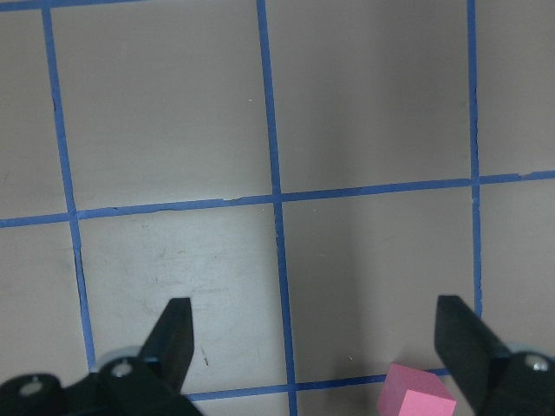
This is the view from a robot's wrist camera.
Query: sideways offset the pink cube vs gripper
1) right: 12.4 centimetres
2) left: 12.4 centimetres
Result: 1
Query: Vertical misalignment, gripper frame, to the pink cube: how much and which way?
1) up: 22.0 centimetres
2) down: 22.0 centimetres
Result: 2
